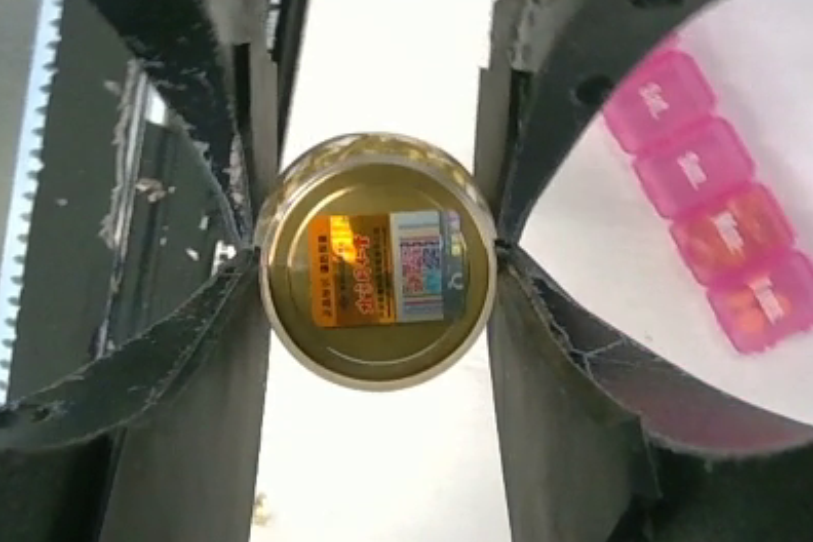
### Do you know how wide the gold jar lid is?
It's about 0.038 metres across.

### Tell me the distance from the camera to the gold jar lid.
Its depth is about 0.132 metres.

